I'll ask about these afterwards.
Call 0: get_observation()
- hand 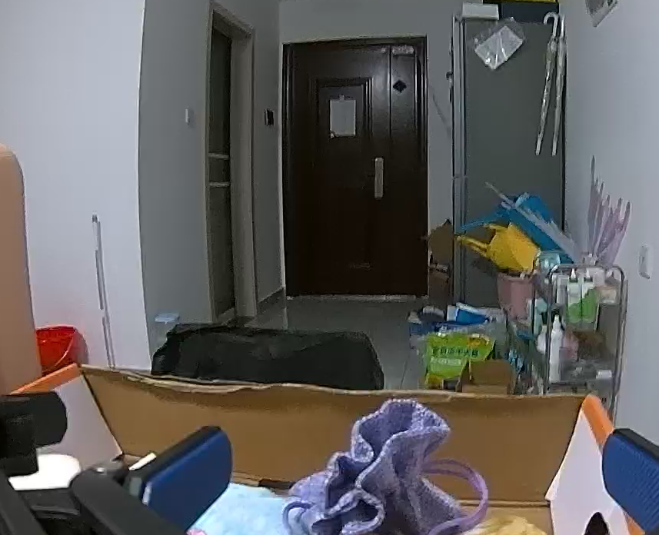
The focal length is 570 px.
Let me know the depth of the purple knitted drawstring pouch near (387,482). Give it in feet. 0.6 ft.
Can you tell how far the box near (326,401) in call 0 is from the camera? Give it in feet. 1.0 ft or so.
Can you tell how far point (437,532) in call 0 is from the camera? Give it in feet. The camera is 0.6 ft from point (437,532) in call 0.
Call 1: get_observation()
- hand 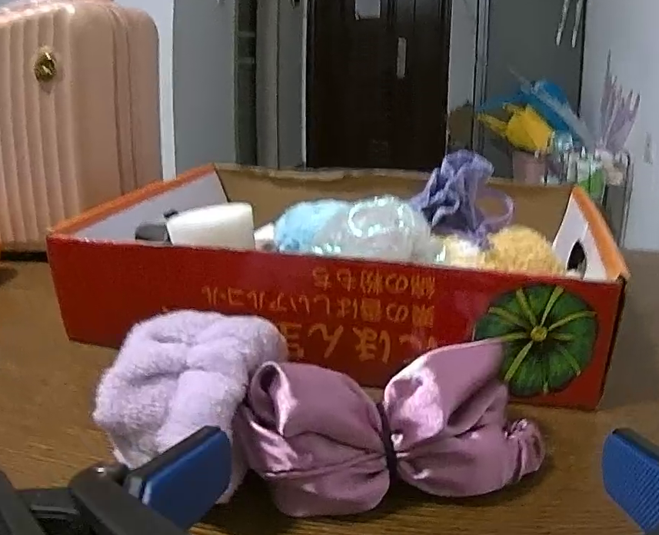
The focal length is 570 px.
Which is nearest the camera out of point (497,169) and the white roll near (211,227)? The nearer one is the white roll near (211,227).
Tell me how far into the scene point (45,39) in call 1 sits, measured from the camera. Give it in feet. Depth: 1.4 ft.
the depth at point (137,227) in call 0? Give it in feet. Somewhere near 8.5 ft.
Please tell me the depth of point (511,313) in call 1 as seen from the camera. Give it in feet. That's 0.8 ft.
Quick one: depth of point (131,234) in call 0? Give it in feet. It's 8.5 ft away.
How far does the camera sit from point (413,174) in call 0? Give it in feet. Depth: 14.7 ft.
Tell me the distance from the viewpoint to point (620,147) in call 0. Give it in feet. It's roughly 5.5 ft from the lens.
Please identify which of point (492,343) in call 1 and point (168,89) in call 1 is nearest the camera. Point (492,343) in call 1, it seems.
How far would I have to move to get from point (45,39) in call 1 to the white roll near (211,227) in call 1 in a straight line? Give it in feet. Around 0.8 ft.
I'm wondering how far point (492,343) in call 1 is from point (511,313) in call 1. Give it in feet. ~0.1 ft
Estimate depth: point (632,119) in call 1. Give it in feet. It's 5.7 ft away.
